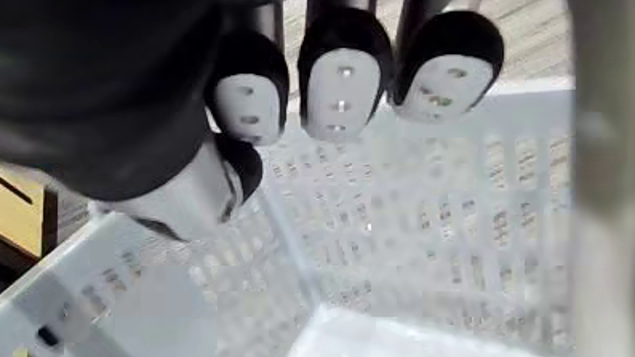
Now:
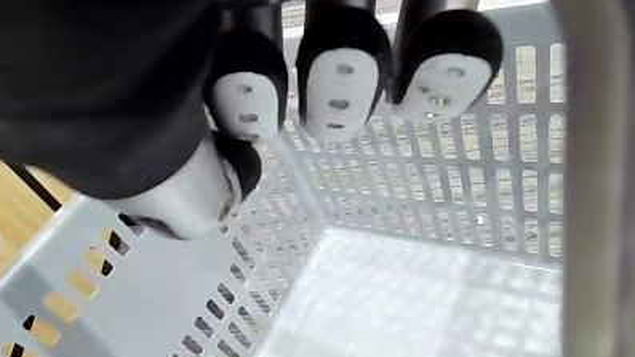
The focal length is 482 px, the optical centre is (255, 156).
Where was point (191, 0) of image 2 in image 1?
on the gripper
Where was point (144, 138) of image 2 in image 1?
on the gripper
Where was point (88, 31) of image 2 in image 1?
on the gripper
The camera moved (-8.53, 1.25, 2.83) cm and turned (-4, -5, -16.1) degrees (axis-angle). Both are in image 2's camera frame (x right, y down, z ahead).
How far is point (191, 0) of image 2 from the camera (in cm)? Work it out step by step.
In image 1: it moves with the camera, so can't triangulate
Estimated depth: about 6.4 cm
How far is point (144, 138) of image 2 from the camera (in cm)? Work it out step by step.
In image 1: it moves with the camera, so can't triangulate
Estimated depth: about 7.6 cm
